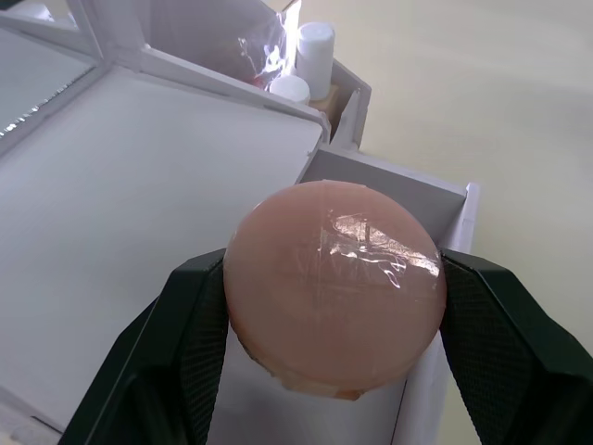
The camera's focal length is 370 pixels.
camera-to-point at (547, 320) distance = 6 cm
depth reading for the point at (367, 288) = 8 cm
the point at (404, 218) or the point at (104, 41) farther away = The point at (104, 41)
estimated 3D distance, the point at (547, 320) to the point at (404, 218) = 4 cm
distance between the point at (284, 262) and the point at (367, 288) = 2 cm
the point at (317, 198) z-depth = 9 cm
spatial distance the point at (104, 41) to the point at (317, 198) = 16 cm
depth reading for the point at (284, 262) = 8 cm
